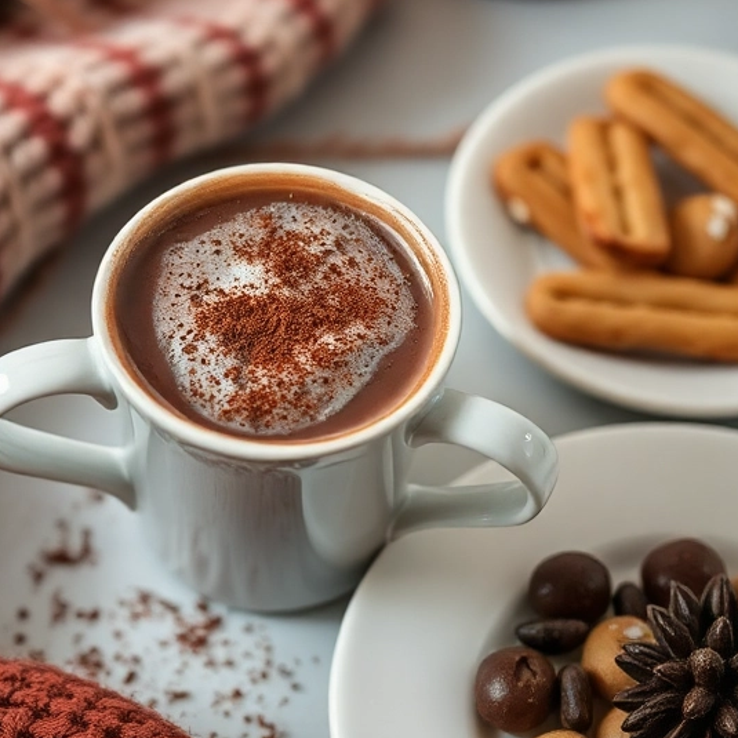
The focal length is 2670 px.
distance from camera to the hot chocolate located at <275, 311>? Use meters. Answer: About 0.541m from the camera.
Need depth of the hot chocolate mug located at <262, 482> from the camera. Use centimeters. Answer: Roughly 53.3cm.
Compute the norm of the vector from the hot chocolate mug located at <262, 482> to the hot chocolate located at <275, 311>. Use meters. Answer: Straight line: 0.035m.
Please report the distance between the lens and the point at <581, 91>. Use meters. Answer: The depth is 0.640m.
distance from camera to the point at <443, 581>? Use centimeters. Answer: 57.0cm or so.
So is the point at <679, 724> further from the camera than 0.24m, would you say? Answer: yes
